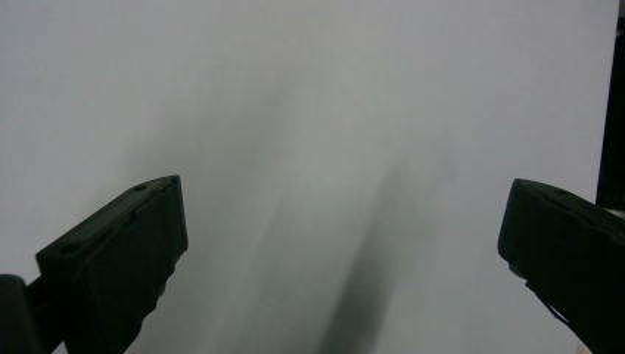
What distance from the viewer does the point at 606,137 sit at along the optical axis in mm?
196

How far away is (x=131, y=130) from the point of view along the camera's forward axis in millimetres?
147

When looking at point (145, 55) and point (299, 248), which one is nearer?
point (299, 248)

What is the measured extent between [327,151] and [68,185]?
115 millimetres

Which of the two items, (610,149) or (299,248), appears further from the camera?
(610,149)

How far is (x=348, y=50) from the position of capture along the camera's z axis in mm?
171

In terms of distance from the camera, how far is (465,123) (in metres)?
0.166

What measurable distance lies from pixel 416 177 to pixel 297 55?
0.287 ft

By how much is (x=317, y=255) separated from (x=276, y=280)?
20 millimetres

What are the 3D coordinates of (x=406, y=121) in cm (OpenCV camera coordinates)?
(4.7, -2.8, 16.2)

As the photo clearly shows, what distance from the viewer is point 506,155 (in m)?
0.163

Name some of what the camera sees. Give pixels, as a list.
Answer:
- dark band (610,103)

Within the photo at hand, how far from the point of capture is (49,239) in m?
0.129

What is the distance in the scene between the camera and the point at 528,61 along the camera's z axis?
0.182 meters

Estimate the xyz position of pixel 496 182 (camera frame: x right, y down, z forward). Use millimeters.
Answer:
(91, 2, 158)

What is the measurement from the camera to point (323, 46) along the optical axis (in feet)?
0.559

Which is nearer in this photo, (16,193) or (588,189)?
(16,193)

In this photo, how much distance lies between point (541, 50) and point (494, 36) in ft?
0.096
